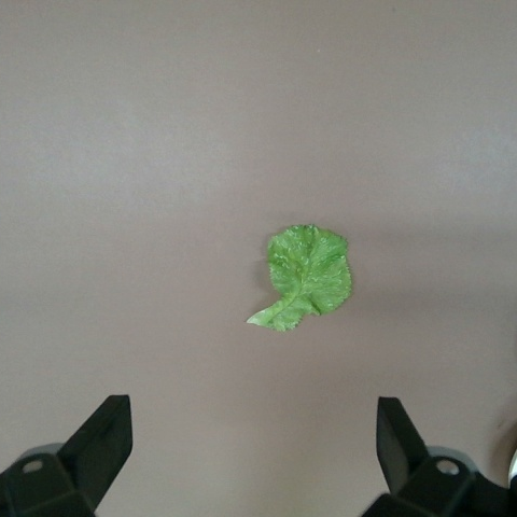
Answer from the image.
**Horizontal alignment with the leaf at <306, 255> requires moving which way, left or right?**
right

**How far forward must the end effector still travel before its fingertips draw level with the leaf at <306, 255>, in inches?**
15.8

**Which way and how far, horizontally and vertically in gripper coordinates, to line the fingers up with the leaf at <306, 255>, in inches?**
1.8 right, 1.5 up

